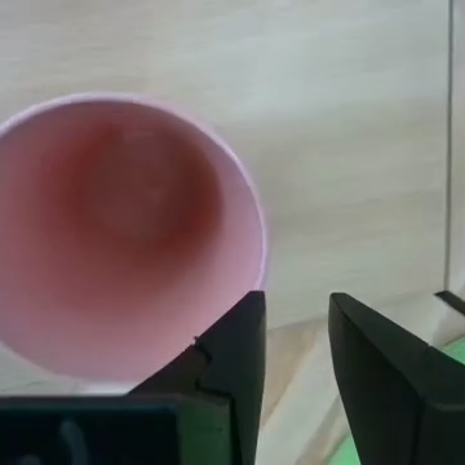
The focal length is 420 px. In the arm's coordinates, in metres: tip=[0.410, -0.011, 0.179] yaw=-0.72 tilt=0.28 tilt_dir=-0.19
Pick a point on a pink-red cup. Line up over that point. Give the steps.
Pink-red cup: pixel (102, 221)
Where the gripper would land: (226, 225)
Error right in the image: about -0.063 m
Error up in the image: about 0.006 m
Image right, in the arm's axes = (cos(yaw), sin(yaw)) = (cos(-0.72), sin(-0.72)) = (0.752, -0.659)
Image up, in the arm's axes = (-sin(yaw), cos(yaw)) = (0.659, 0.752)
Move = error right * image right + error up * image up = -0.063 * (0.752, -0.659) + 0.006 * (0.659, 0.752) = (-0.043, 0.046) m
Goal = tip + move = (0.410, -0.011) + (-0.043, 0.046) = (0.367, 0.035) m
Distance to move = sqrt((-0.043)^2 + 0.046^2) = 0.063 m
Already lined up (within 0.02 m)? 0.063 >= 0.02, so no
